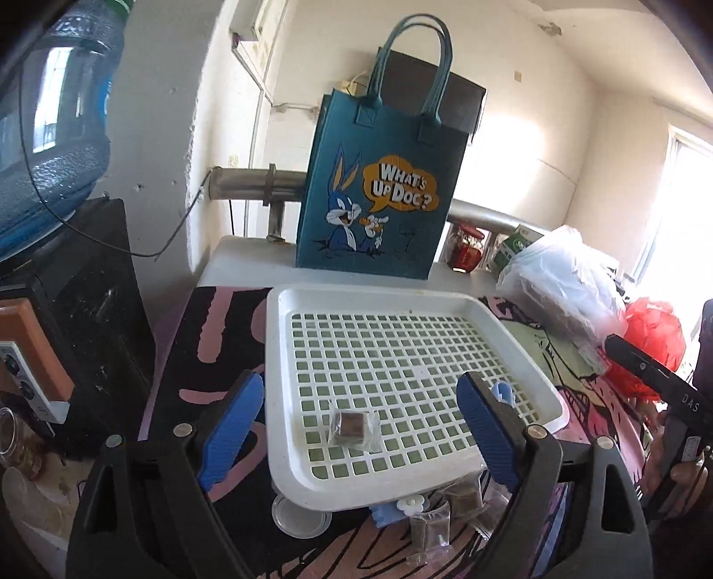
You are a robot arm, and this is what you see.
- From where this photo was taken, how far away is the spot at column 493, row 87?
- Approx. 125.5 centimetres
- Give the depth of the spot at column 141, row 429 relative to the camera.
- Approx. 15.6 centimetres
- Which of the spot at column 185, row 292 or the spot at column 267, row 130 is the shorter distance from the camera?
- The spot at column 185, row 292
- Work out how far the spot at column 308, row 128 is from the camera's viewpoint.
- Approx. 125.5 centimetres
- Work out how far the spot at column 582, row 372 is from the camera's viewpoint.
- Approx. 35.1 centimetres
- In this picture, how far from the camera is the spot at column 349, row 159?
- Approx. 38.8 centimetres
- How much is the distance from the spot at column 267, row 130 to the spot at column 349, row 159?
- Approx. 116.2 centimetres
